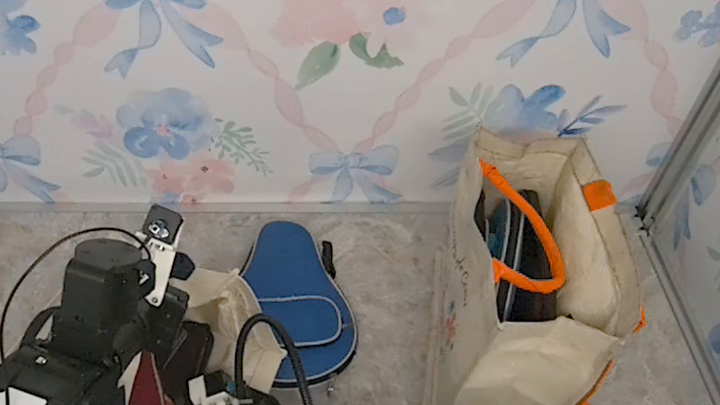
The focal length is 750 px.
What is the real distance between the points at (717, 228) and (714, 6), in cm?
31.6
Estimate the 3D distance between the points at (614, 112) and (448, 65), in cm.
27.7
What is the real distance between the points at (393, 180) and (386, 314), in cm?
25.4
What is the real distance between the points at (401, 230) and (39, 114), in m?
0.595
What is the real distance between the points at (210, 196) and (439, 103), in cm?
39.5
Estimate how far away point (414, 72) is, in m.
1.071
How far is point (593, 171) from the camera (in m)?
0.941
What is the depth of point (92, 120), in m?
1.137
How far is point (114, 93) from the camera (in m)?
1.092
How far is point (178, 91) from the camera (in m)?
1.092
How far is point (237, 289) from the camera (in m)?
0.899
